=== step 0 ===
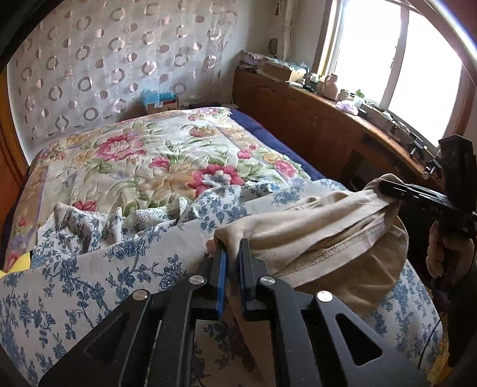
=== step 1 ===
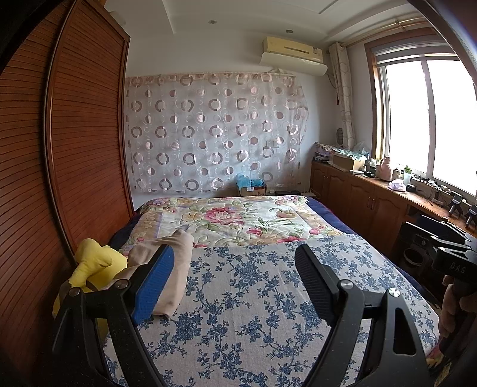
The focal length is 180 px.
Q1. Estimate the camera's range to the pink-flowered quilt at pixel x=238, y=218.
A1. 126.2 centimeters

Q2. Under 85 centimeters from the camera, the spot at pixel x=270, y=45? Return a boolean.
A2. false

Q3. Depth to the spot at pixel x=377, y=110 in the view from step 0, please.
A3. 102.4 centimeters

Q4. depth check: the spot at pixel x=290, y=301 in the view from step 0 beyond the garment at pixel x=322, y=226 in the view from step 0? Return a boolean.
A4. false

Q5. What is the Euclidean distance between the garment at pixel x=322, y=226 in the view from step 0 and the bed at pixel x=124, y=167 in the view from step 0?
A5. 74.2 centimeters

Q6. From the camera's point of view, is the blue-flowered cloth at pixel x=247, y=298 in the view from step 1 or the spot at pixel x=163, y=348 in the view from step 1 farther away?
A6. the blue-flowered cloth at pixel x=247, y=298 in the view from step 1

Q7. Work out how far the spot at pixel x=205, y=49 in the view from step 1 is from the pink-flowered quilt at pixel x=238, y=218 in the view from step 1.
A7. 196.3 centimeters

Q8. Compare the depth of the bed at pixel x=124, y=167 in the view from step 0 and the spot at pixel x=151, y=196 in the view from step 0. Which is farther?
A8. the bed at pixel x=124, y=167 in the view from step 0

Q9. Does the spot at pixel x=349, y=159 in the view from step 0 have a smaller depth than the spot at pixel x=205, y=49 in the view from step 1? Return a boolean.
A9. true

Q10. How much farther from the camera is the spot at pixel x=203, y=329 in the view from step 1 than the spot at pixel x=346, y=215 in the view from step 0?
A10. 10.6 centimeters

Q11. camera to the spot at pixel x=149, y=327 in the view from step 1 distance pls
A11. 24.6 centimeters

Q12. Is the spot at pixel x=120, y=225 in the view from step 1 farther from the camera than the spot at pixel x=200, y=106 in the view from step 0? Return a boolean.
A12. false

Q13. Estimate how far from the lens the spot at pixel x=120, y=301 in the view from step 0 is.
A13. 13.3 centimeters

